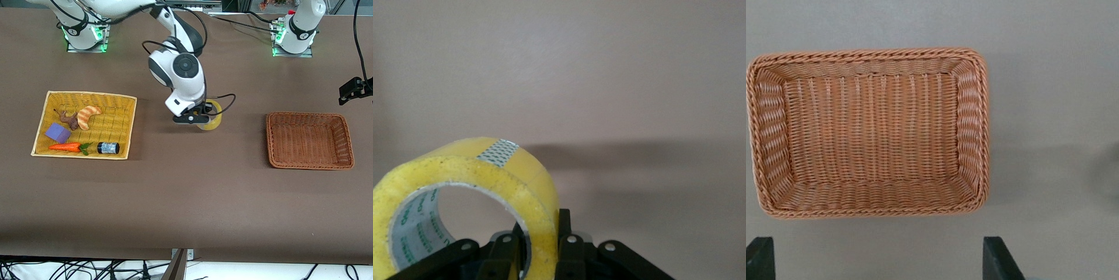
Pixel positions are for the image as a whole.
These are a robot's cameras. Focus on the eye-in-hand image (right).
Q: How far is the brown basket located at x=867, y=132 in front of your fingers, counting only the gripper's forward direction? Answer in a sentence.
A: The gripper's remaining advance to be level with the brown basket located at x=867, y=132 is 0.399 m.
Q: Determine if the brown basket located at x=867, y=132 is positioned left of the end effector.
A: yes
